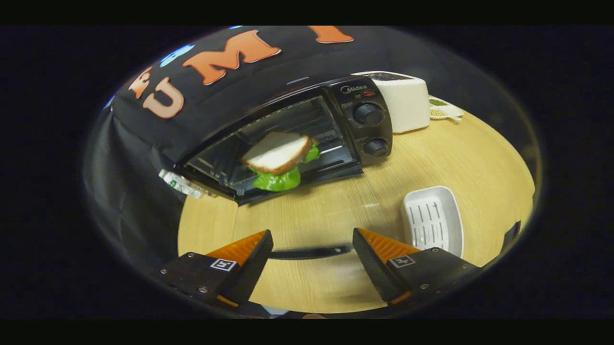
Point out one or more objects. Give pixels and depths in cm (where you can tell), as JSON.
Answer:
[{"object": "open toaster oven", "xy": [364, 122], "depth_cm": 17.5}, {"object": "white appliance", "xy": [405, 103], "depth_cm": 21.5}, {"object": "sandwich", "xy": [280, 161], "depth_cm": 22.9}, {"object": "white tray", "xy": [432, 220]}]

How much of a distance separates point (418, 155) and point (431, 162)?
0.031 meters

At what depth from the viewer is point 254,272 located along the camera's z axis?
0.297 feet

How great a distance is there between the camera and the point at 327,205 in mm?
281

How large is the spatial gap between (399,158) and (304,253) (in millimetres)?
263

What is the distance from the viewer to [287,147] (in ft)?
0.838

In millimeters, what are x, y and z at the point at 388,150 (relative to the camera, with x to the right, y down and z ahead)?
(127, -53, 232)

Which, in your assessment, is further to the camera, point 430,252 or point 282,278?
point 282,278

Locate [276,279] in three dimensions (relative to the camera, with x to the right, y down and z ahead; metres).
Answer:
(-0.068, 0.224, 0.238)

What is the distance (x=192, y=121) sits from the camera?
55.4 centimetres

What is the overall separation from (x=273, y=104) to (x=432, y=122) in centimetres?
35.6

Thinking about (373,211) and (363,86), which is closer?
(363,86)

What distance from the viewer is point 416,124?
0.257m

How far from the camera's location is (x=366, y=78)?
0.132 metres

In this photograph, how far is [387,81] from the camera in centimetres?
18.9

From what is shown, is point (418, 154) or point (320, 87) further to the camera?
point (418, 154)

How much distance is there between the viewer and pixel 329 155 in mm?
288

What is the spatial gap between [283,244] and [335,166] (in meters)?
0.193
